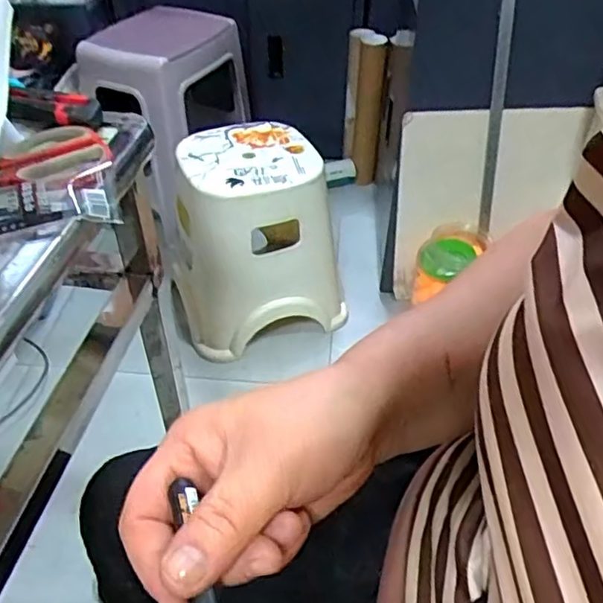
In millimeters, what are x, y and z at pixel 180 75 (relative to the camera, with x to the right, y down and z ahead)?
(-275, -513, 1354)

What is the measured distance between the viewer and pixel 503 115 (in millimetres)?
1052

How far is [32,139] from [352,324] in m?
0.918

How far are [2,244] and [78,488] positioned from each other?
67.4 centimetres

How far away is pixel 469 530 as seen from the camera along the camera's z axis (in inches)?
10.60

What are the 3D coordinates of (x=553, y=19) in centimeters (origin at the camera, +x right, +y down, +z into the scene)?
(39.7, -44.4, 94.0)

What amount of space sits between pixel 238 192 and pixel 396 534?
80.8 centimetres

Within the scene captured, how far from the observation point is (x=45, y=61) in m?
1.363

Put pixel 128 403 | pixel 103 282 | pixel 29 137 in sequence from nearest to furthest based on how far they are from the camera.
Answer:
1. pixel 29 137
2. pixel 103 282
3. pixel 128 403

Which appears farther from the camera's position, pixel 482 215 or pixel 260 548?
pixel 482 215

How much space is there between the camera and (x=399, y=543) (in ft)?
1.056

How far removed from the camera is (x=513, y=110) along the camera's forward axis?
1.045 metres

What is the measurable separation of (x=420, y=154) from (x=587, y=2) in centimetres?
35.8

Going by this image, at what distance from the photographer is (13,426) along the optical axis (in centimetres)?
110.4

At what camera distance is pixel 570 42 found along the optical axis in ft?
3.176

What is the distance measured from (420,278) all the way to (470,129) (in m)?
0.296

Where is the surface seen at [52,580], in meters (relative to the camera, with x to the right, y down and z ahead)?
(-0.368, 0.412, 0.881)

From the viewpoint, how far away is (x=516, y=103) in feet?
3.404

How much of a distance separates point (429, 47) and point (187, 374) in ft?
2.558

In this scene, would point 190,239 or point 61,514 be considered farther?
point 190,239

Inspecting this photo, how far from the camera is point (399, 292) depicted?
1.358 meters

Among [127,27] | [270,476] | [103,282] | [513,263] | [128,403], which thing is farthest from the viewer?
[127,27]

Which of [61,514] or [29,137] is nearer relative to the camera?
[29,137]
